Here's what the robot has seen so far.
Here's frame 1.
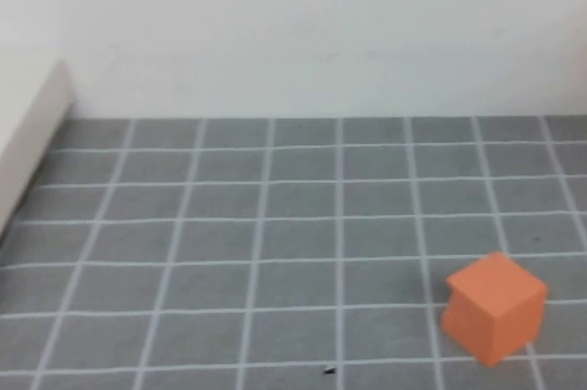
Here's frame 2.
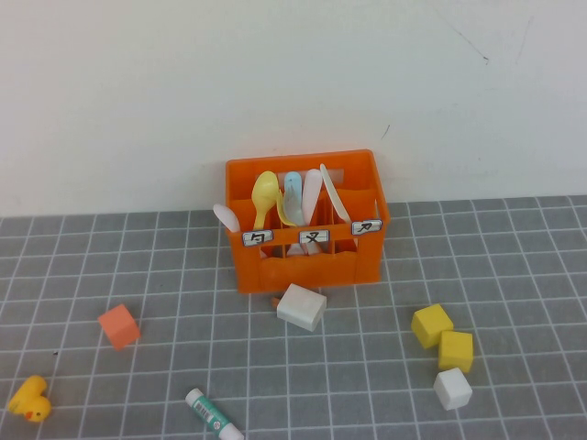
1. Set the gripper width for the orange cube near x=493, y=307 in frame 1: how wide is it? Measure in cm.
5.6 centimeters
